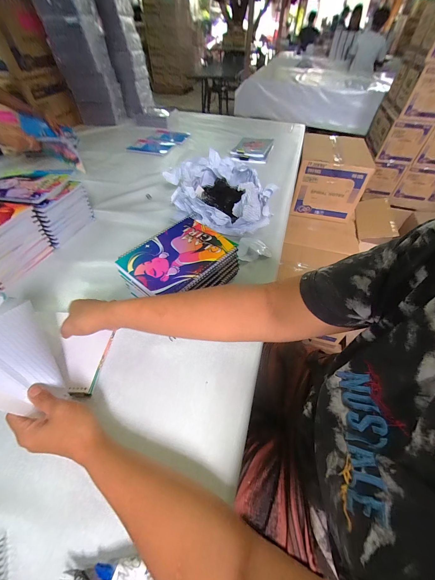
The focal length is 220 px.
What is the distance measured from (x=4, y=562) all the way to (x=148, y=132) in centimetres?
164.6

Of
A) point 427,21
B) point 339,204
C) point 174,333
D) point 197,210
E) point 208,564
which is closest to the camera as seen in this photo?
point 208,564

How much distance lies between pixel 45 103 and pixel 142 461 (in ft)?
5.397

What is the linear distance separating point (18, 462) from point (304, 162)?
1.364 metres

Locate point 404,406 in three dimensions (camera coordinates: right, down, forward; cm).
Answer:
(16.1, 10.0, 19.0)

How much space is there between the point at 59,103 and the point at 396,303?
5.585ft

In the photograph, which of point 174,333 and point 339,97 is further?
point 339,97

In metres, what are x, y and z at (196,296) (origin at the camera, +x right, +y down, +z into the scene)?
(-0.027, 0.008, 0.294)

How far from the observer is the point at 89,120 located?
1291 mm

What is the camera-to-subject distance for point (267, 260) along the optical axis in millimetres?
559

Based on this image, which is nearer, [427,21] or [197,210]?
[197,210]

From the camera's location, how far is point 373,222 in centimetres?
148.5

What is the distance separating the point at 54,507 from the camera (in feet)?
0.889

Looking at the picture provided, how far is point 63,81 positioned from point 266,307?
5.199 feet

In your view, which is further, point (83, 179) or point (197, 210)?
point (83, 179)

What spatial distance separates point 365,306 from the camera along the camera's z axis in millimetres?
203

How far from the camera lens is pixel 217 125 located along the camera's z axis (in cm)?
128.0

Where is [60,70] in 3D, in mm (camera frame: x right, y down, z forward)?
(-748, -1049, 1105)

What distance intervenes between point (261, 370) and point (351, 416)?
316 mm

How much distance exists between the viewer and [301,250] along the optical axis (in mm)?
1141

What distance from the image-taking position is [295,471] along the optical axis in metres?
0.359

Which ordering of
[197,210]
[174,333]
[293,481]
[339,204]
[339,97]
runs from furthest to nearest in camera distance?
[339,97] → [339,204] → [197,210] → [293,481] → [174,333]

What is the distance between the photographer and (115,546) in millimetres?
248
